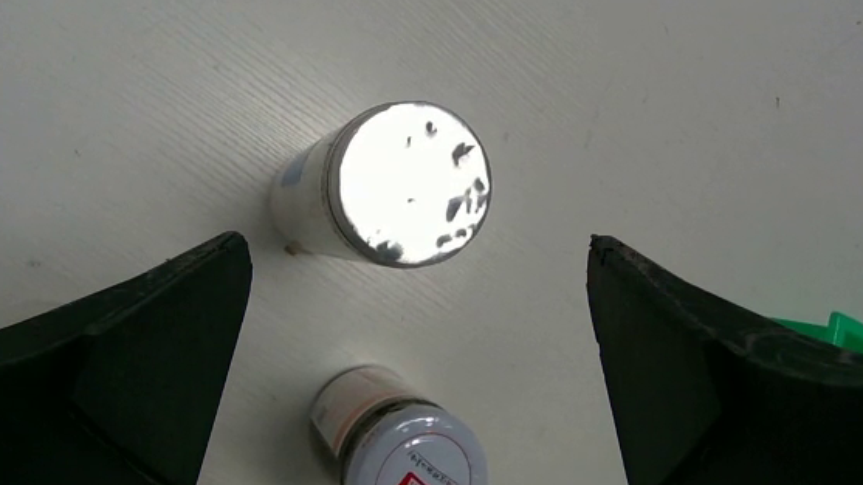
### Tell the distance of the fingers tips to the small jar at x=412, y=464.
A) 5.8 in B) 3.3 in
A

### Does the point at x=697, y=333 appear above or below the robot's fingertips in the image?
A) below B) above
A

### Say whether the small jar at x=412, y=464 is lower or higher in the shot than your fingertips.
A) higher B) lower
B

